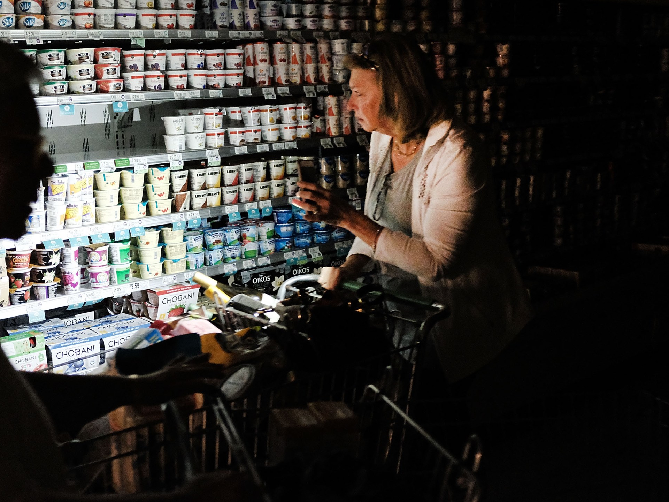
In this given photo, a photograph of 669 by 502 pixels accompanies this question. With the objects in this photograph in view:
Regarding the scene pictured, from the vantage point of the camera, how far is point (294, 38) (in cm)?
358

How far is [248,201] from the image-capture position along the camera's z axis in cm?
352

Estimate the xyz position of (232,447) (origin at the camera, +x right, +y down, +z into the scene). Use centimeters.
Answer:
(-16, 32, 107)

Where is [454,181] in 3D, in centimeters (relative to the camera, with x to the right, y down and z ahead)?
(39, -23, 222)

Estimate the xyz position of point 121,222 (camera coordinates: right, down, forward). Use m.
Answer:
(-0.99, -0.13, 3.06)

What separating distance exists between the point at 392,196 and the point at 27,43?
65.4 inches

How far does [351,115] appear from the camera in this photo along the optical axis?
12.6 ft

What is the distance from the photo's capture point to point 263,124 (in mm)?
3526

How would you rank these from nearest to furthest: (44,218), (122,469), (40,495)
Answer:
(40,495) < (122,469) < (44,218)

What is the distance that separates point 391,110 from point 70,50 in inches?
56.9

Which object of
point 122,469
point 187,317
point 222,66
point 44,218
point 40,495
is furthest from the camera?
point 222,66

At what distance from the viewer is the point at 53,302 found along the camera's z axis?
2959mm

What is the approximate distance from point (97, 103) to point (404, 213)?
156 centimetres

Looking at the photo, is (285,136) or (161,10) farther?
(285,136)

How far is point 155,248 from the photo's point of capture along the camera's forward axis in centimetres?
324

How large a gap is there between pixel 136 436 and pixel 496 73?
12.5 feet

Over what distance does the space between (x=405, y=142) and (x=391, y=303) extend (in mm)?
608

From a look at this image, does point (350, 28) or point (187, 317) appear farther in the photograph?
point (350, 28)

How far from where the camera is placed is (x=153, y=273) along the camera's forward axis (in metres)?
3.26

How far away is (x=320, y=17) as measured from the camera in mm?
3641

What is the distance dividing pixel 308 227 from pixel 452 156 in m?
1.68

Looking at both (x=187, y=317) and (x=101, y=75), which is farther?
(x=101, y=75)

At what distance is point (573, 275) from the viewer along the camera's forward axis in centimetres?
471
